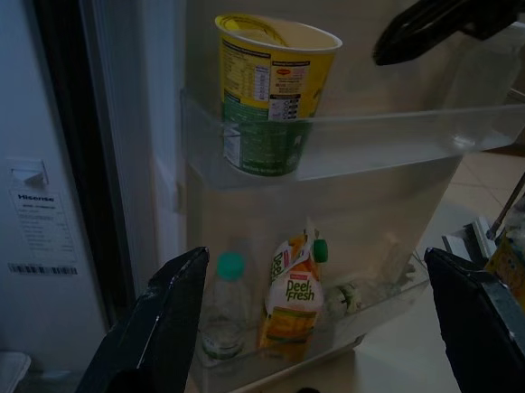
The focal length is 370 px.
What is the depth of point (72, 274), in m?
0.39
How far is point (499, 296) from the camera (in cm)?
7.9
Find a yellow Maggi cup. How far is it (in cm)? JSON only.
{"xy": [276, 60], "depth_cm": 23.4}
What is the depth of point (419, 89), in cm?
44.7
